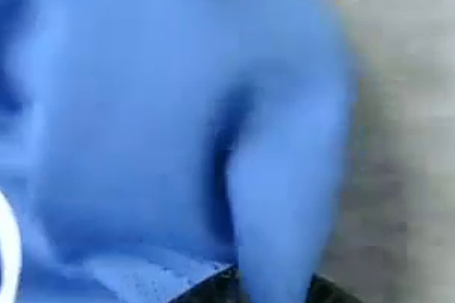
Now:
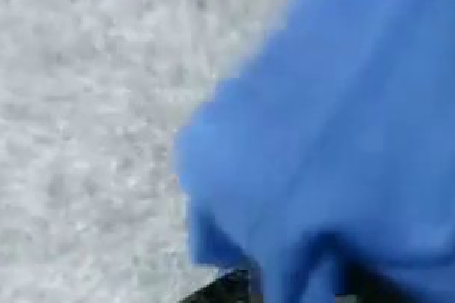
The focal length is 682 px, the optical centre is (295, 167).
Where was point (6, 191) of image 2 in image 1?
out of view
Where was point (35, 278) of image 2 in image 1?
out of view
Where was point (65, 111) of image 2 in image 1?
out of view
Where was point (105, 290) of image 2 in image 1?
out of view
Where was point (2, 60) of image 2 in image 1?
out of view
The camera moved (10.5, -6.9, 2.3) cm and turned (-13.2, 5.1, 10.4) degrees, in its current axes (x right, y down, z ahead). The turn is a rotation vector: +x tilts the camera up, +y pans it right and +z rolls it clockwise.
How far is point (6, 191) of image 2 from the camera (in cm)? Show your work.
Match in image 1: out of view, so can't triangulate
Depth ≈ 11.6 cm
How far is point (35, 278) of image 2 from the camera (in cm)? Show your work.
Match in image 1: out of view, so can't triangulate
Depth ≈ 12.0 cm
